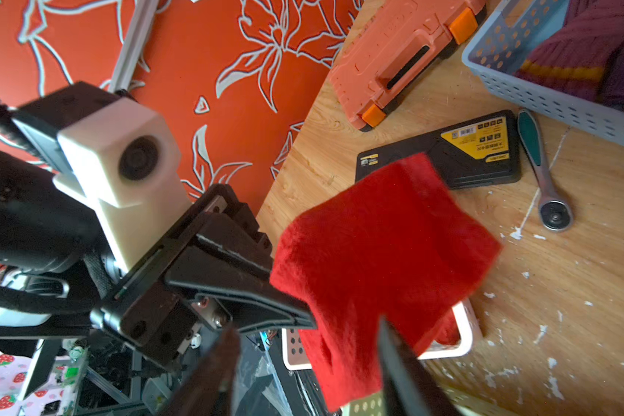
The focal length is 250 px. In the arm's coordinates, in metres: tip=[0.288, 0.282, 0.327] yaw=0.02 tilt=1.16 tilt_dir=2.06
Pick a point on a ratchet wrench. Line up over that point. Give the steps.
Ratchet wrench: pixel (543, 177)
Spot straight below the gripper: (342, 337)
Error right in the image ≈ 0.088 m
Error up in the image ≈ 0.158 m
Image right, in the arm's axes = (cos(yaw), sin(yaw)) = (cos(0.02), sin(0.02)) = (1.000, 0.020)
Image up, in the arm's axes = (-sin(yaw), cos(yaw)) = (-0.020, 1.000)
Move = error right × image right + error up × image up = 0.088 × (1.000, 0.020) + 0.158 × (-0.020, 1.000) = (0.085, 0.160) m
New position = tip + move = (0.288, 0.282) + (0.085, 0.160) = (0.373, 0.442) m
Distance to move = √(0.085² + 0.160²) = 0.181 m
Lined up before the move (within 0.02 m)? 0.181 ≥ 0.02, so no
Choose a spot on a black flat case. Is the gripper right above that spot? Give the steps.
Black flat case: pixel (462, 153)
Spot straight below the gripper: (342, 337)
Error right in the image ≈ 0.021 m
Error up in the image ≈ 0.217 m
Image right, in the arm's axes = (cos(yaw), sin(yaw)) = (cos(0.02), sin(0.02)) = (1.000, 0.020)
Image up, in the arm's axes = (-sin(yaw), cos(yaw)) = (-0.020, 1.000)
Move = error right × image right + error up × image up = 0.021 × (1.000, 0.020) + 0.217 × (-0.020, 1.000) = (0.017, 0.217) m
New position = tip + move = (0.288, 0.282) + (0.017, 0.217) = (0.305, 0.499) m
Distance to move = √(0.017² + 0.217²) = 0.218 m
Lined up (within 0.02 m)? 0.218 ≥ 0.02, so no
